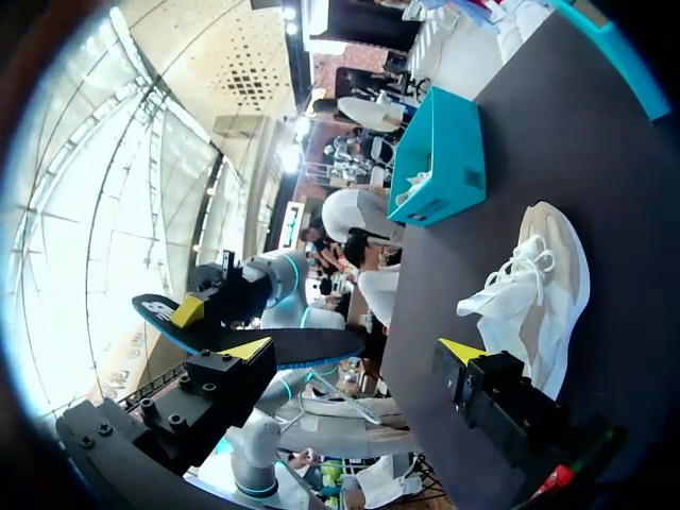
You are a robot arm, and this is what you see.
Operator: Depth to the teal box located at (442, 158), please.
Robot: Maybe 0.40 m.
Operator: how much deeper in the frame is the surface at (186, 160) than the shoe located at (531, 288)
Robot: I'd say 3.64 m.
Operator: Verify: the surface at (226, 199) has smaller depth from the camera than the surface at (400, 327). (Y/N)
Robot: N
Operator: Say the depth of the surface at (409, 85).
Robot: I'd estimate 3.27 m.
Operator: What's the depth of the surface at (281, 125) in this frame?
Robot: Approximately 5.27 m.
